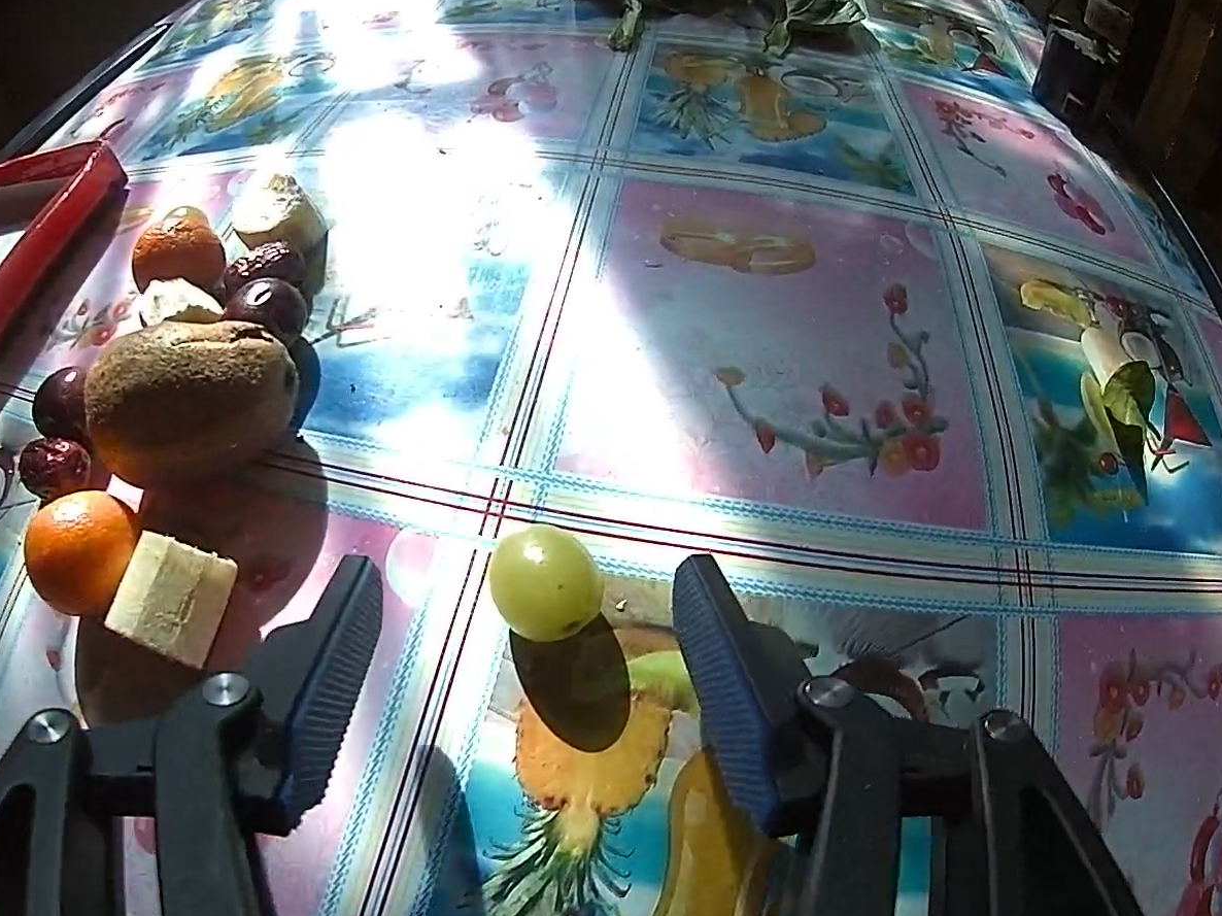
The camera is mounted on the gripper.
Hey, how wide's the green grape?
0.9 inches.
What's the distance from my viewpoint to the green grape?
5.0 inches.
